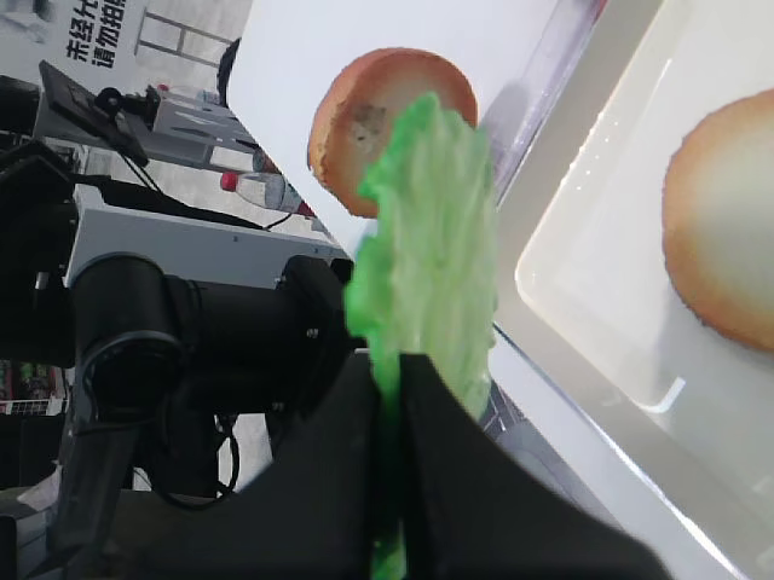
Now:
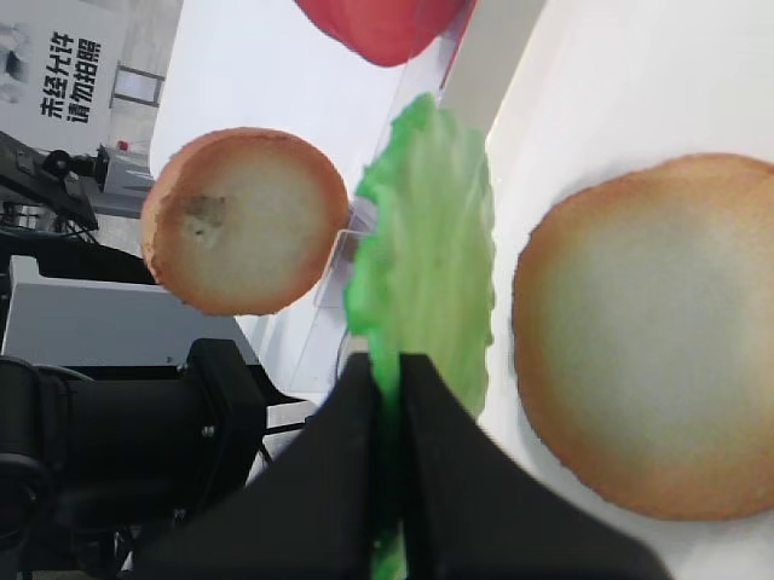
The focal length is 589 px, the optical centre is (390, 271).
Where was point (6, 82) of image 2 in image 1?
[33, 22]
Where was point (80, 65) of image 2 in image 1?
[107, 9]
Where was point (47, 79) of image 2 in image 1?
[74, 21]
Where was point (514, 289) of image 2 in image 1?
[666, 185]
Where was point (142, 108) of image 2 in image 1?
[165, 56]
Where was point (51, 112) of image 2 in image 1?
[76, 55]
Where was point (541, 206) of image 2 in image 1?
[683, 120]
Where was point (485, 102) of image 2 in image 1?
[633, 30]
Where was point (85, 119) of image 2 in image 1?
[109, 64]
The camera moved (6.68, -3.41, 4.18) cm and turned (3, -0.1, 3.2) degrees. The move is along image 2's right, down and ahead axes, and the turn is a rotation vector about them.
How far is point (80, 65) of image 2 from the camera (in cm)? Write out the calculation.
Match in image 1: (107, 9)
Lens distortion: small
Without the rotation = (107, 9) rotated by (-3, 0.1, -3.2) degrees = (101, 61)
Parallax in x = 101 - 80 = 21 px
Pixels from centre = 101 - 390 = -289 px
Depth = (focal length * move right - pixels from centre * move ahead) / parallax = (589 * 6.68 - (-289) * 4.18) / 21 = (3934.52 - (-1208.02)) / 21 = 5142.54 / 21 = 244.9 cm
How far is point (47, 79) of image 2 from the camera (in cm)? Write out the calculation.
Match in image 1: (74, 21)
Lens distortion: small
Without the rotation = (74, 21) rotated by (-3, 0.1, -3.2) degrees = (69, 74)
Parallax in x = 69 - 47 = 22 px
Pixels from centre = 69 - 390 = -321 px
Depth = (focal length * move right - pixels from centre * move ahead) / parallax = (589 * 6.68 - (-321) * 4.18) / 22 = (3934.52 - (-1341.78)) / 22 = 5276.3 / 22 = 239.8 cm
